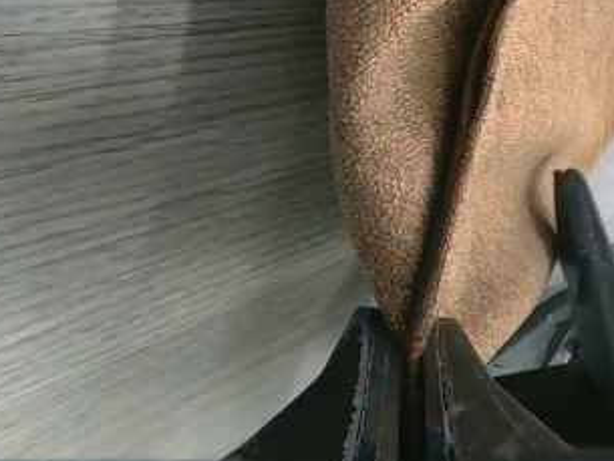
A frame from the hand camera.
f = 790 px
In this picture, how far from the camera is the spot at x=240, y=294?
20.4 centimetres
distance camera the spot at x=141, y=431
20.9 centimetres
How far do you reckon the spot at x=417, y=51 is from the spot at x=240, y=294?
8.3 centimetres
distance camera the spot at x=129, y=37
13.1 centimetres
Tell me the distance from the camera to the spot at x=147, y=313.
18.0 centimetres
